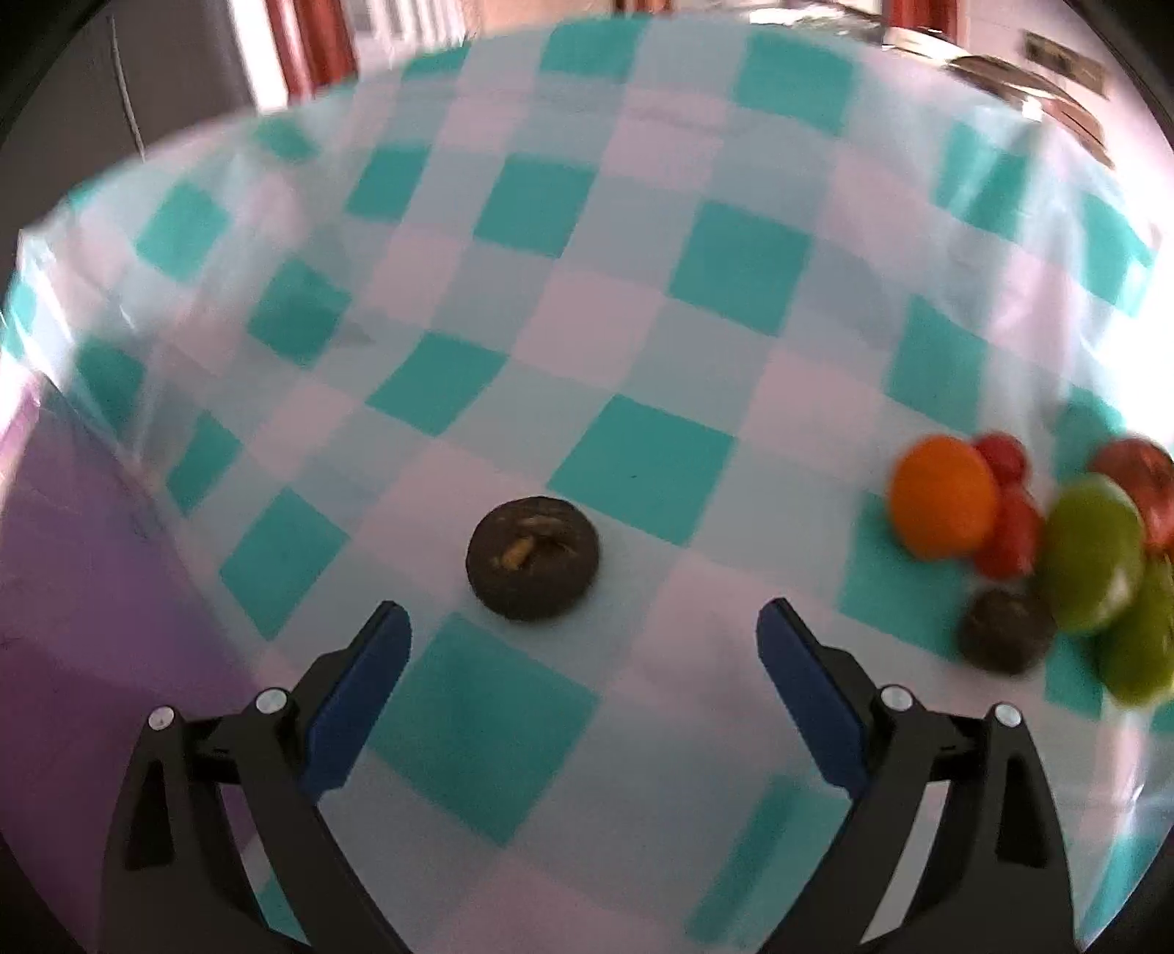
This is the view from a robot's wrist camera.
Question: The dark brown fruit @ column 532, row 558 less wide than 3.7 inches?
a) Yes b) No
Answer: a

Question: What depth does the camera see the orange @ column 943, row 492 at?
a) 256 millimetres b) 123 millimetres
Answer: b

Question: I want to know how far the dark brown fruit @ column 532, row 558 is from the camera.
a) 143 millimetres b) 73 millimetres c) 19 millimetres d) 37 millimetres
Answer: a

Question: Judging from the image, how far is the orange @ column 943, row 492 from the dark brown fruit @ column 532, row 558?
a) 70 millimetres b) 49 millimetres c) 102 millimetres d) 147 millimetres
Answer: d

